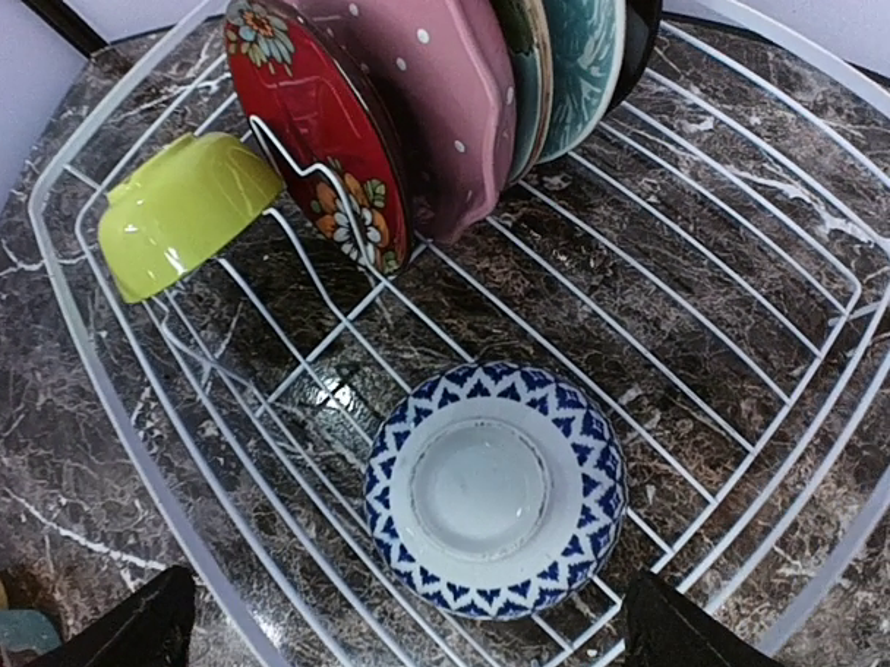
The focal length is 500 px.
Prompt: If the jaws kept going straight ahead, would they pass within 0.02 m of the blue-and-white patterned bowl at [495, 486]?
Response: Nope

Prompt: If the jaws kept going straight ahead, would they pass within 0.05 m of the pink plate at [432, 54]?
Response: Nope

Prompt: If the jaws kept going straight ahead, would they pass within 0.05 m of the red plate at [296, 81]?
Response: Nope

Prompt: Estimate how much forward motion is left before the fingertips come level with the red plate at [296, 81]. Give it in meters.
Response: ~0.185 m

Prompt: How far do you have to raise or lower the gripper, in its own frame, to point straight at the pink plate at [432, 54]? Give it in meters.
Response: 0.117 m up

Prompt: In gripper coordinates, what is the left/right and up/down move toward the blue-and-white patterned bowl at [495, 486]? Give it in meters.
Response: 0.028 m to the right, 0.022 m down

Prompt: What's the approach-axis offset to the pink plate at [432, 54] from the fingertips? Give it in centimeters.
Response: ~14.1 cm

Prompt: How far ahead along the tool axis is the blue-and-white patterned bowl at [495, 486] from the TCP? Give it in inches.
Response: ~2.5 in

